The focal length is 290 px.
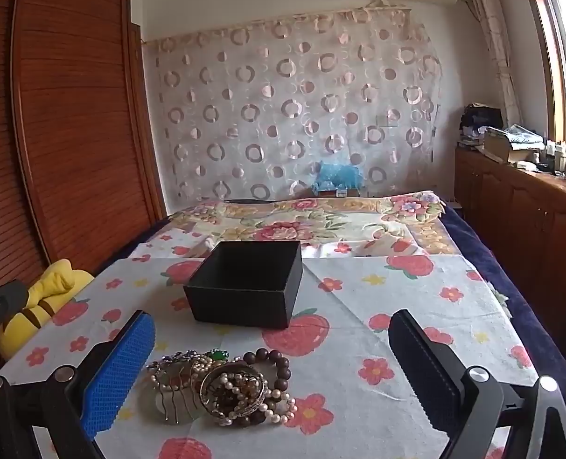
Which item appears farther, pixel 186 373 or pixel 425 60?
pixel 425 60

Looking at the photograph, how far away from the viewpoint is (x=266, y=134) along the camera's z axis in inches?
84.10

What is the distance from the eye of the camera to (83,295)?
426 millimetres

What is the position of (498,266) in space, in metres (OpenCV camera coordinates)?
(0.775, 0.130, 0.815)

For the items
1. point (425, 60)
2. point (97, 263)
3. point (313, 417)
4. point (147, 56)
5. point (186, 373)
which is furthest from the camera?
point (147, 56)

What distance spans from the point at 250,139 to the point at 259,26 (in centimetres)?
93.3

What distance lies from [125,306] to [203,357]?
0.195 meters

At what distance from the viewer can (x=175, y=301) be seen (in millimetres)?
401

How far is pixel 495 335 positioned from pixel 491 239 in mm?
1649

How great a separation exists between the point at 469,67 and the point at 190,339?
252.9 centimetres

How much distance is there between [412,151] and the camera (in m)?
1.989

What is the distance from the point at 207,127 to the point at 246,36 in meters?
0.814

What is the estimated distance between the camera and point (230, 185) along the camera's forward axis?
2326 millimetres

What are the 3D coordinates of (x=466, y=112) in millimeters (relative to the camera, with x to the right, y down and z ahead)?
(1406, -897, 1735)

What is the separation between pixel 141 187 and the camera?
4.464 ft

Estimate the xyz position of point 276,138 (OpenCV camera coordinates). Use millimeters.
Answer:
(-44, -699, 2138)

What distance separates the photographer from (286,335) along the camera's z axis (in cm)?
31.9

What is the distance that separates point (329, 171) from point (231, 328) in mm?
1964

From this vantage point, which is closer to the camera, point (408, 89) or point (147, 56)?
point (408, 89)

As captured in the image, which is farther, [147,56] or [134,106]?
[147,56]

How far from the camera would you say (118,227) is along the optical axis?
1169mm

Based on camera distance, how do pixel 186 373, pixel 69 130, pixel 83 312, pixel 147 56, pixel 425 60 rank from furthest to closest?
pixel 147 56
pixel 425 60
pixel 69 130
pixel 83 312
pixel 186 373

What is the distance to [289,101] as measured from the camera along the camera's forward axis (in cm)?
201.8
